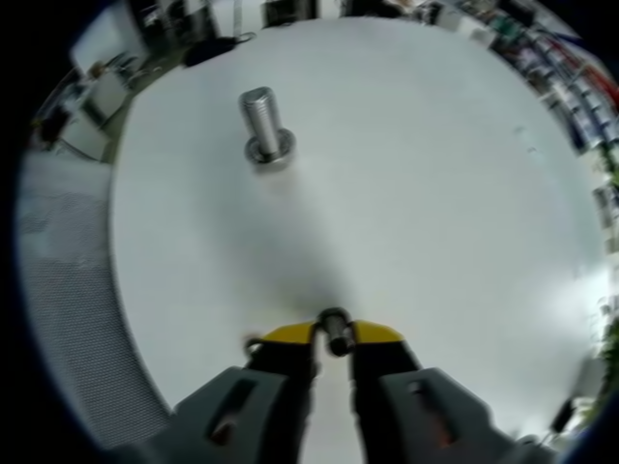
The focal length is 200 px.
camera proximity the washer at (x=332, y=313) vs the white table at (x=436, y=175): The washer.
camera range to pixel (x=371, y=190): 14.7cm.
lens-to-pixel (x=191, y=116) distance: 17.2cm.
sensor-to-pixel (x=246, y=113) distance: 10.0cm.
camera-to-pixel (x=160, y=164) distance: 15.4cm.
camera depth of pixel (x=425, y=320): 12.3cm.
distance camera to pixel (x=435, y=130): 16.8cm.
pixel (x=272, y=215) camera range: 14.0cm.
